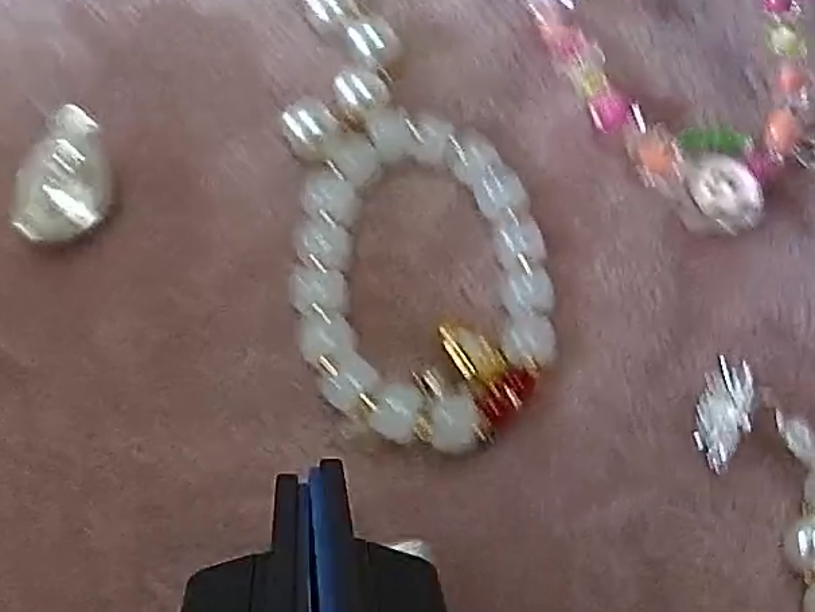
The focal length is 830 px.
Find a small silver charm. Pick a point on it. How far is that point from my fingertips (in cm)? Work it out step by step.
Where the fingertips would meet: at (286, 502), depth ≈ 13.1 cm
Small silver charm: at (66, 180), depth ≈ 17.2 cm
Forward = object depth − fingertip depth = 17.2 − 13.1 = 4.1 cm
Right of the fingertips ≈ -4.7 cm
Down from the fingertips ≈ -5.7 cm
Total distance = √(forward² + right² + down²) = √(4.1² + (-4.7)² + (-5.7)²) = 8.4 cm
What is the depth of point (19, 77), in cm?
19.0
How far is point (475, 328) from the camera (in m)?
0.16
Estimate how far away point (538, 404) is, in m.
0.15
